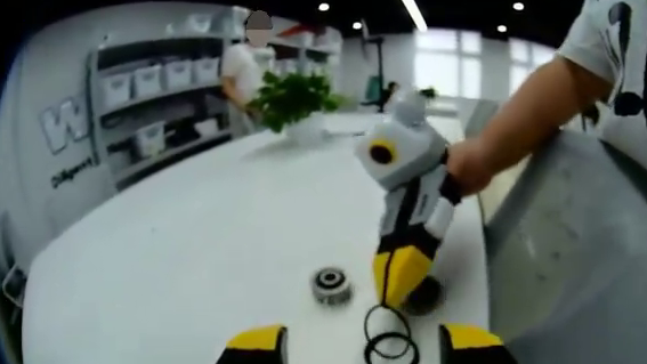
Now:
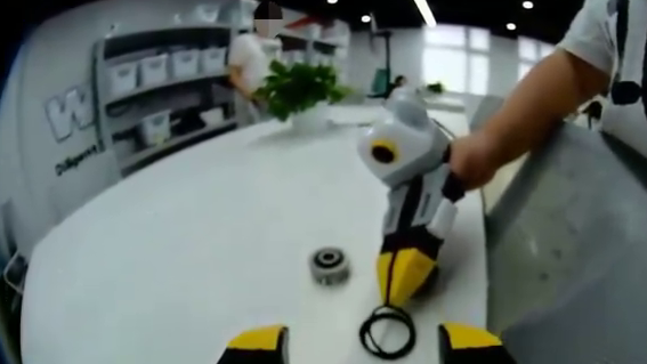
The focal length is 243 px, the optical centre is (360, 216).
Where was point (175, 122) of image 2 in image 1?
[169, 134]
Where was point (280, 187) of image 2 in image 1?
[276, 201]
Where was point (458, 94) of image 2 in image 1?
[451, 98]
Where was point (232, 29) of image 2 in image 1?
[224, 39]
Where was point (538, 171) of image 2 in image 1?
[535, 179]
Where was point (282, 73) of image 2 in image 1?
[276, 84]
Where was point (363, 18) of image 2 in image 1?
[354, 25]
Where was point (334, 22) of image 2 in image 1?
[326, 29]
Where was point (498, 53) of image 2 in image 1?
[489, 55]
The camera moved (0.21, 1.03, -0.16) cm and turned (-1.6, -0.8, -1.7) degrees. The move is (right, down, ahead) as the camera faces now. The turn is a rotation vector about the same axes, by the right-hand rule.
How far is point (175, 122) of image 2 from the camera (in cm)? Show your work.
Match in image 1: (169, 134)
Lens distortion: too large to triangulate
Depth ≈ 169.1 cm
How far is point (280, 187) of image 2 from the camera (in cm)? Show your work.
Match in image 1: (276, 201)
Lens distortion: small
With the camera's turn undone = (276, 201) rotated by (1.6, 0.8, 1.7) degrees = (280, 192)
Parallax in y = 192 - 187 = 5 px, too small to triangulate
Depth ≈ 45.4 cm
